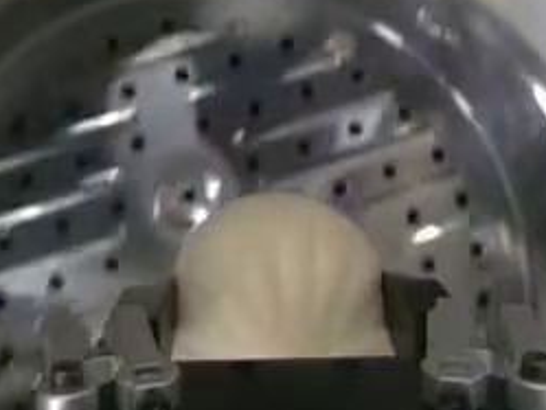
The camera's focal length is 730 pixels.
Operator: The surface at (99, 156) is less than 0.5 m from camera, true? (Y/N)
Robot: Y
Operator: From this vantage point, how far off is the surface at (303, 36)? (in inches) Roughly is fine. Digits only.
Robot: 12
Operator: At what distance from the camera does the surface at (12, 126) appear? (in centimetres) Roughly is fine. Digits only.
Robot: 30
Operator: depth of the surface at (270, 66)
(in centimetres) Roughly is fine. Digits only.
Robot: 32
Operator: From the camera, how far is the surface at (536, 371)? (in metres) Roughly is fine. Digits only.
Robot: 0.16
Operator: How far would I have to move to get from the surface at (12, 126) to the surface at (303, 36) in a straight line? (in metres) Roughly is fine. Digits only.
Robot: 0.13
